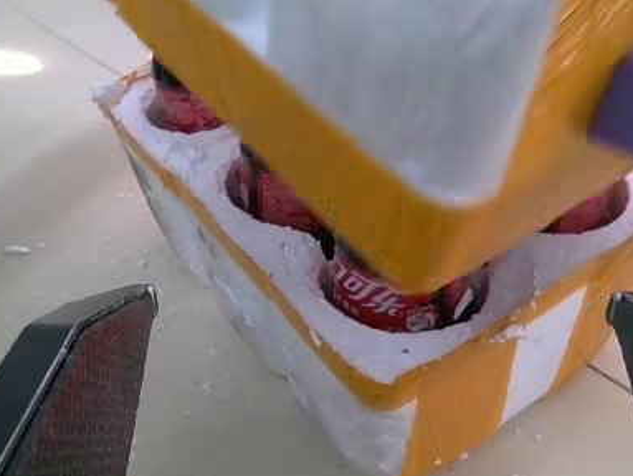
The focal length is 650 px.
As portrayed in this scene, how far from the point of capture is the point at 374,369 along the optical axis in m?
0.211

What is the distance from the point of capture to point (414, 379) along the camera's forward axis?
211mm

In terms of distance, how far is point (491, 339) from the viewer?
0.223 metres

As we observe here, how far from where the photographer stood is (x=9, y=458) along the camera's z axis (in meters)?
0.058

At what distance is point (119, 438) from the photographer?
84mm

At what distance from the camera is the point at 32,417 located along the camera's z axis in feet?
0.206

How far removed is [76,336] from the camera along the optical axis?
75mm

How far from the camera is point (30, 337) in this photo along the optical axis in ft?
0.247
